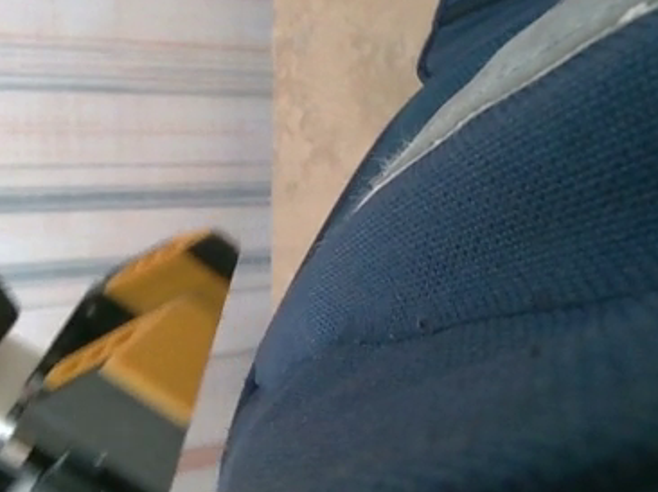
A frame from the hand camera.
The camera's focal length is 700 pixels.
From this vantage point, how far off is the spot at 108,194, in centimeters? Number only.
69.5
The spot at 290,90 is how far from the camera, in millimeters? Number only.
660
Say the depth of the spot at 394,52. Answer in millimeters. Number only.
505
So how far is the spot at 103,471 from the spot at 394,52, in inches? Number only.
14.7
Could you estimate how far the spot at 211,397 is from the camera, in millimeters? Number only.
780
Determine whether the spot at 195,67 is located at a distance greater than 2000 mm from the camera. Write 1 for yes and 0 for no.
0
